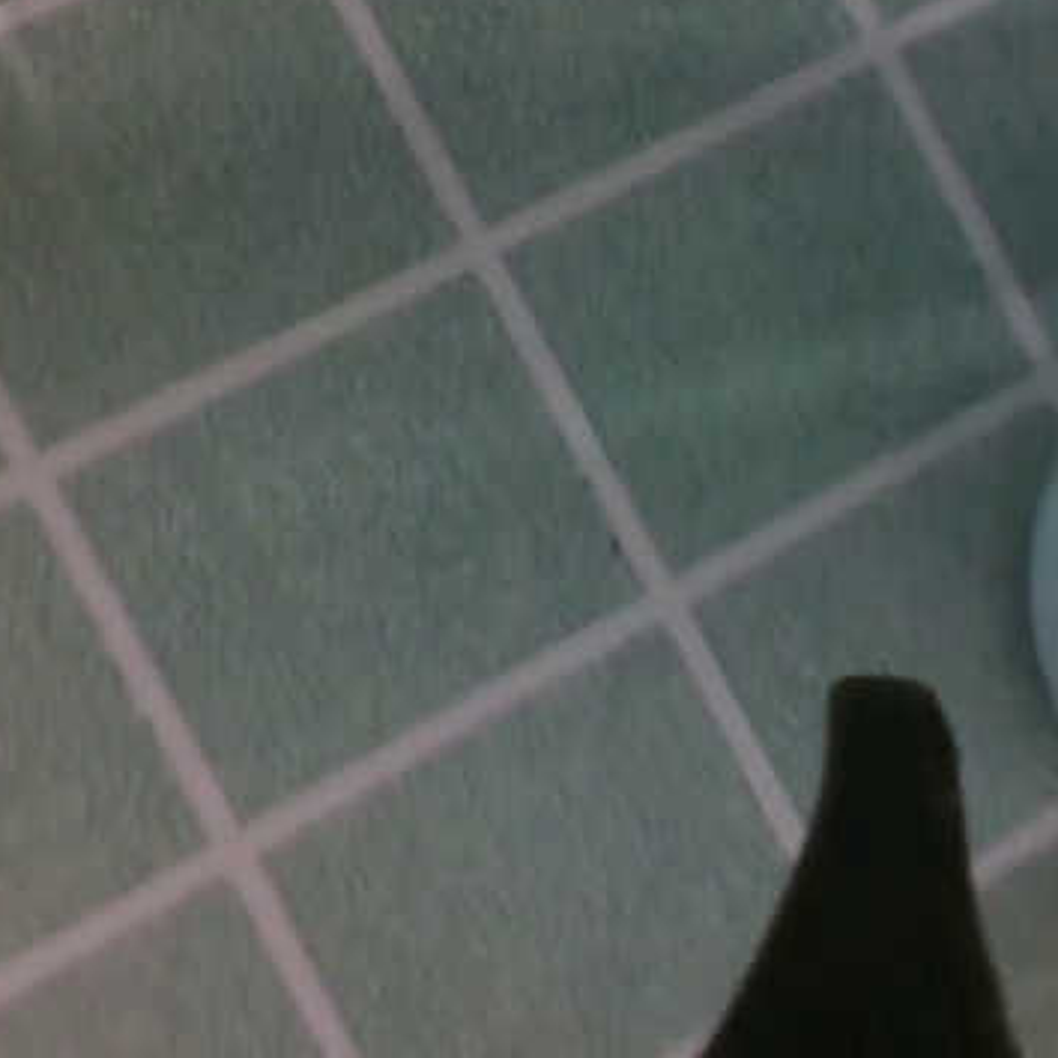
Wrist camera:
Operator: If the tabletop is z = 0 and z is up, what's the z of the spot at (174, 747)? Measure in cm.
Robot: 0.0 centimeters
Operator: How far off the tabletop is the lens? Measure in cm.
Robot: 20.1 centimeters
